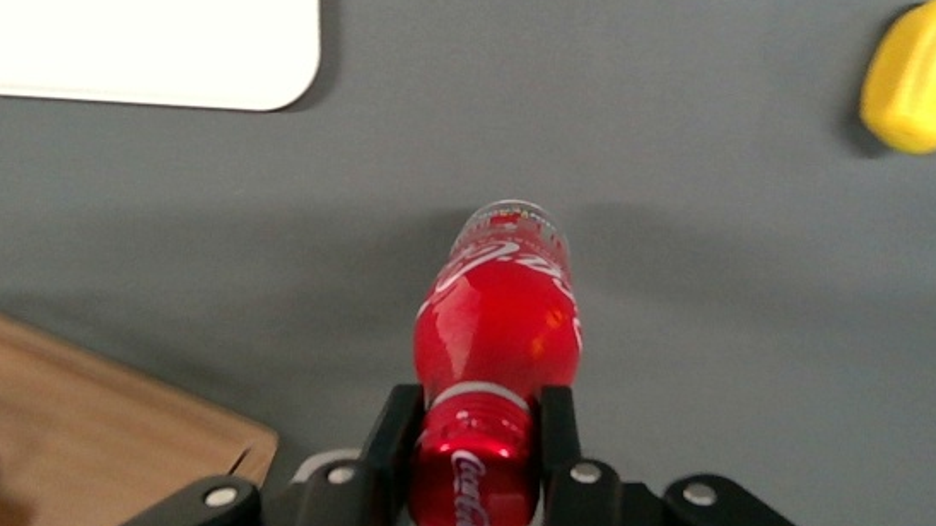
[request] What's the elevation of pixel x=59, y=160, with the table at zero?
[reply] 0.0 in
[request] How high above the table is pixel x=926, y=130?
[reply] 1.7 in
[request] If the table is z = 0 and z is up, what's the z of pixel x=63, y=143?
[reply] 0.0 in
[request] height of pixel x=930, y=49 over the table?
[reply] 1.6 in
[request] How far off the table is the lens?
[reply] 14.5 in
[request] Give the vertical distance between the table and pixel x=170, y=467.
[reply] 2.4 in
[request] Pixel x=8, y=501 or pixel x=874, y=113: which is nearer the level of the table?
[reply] pixel x=874, y=113
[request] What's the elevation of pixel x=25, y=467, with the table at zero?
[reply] 3.8 in
